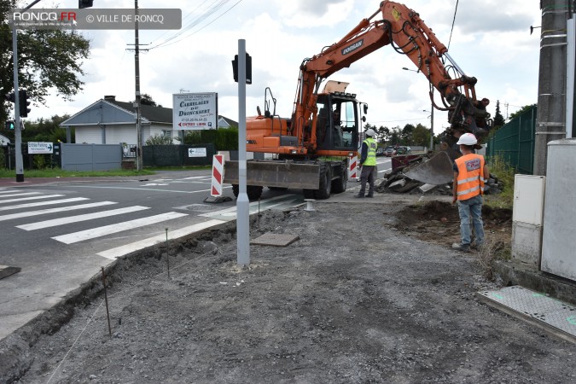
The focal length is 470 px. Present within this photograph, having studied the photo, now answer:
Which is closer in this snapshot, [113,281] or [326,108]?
[113,281]

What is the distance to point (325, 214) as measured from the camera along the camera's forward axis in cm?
1019

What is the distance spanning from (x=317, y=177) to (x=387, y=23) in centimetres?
432

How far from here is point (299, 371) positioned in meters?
3.41

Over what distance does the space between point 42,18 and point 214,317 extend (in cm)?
2944

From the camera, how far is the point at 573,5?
196 inches

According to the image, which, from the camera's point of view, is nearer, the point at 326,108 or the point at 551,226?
the point at 551,226

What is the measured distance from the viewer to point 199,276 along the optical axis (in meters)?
5.68

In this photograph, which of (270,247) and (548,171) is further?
(270,247)

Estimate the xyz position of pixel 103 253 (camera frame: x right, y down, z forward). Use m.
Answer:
(-2.64, 0.89, 6.78)

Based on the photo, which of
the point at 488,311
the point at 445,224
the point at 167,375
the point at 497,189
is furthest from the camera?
the point at 497,189

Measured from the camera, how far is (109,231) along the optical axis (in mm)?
8484

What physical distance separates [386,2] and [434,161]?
14.1ft

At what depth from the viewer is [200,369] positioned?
11.4 ft

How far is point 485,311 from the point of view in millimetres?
4457

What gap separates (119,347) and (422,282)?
324 centimetres

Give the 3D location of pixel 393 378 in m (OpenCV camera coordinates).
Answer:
(0.74, 1.30, 3.30)

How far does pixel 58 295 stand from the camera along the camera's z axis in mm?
4910

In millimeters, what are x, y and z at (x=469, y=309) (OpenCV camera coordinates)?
(1732, 1118, 4504)

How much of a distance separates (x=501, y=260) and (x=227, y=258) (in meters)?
3.44

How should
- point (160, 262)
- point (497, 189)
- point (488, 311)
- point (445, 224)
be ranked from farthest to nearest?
point (497, 189) → point (445, 224) → point (160, 262) → point (488, 311)

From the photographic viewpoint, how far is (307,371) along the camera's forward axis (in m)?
3.40

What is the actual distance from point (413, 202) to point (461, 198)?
16.8 ft
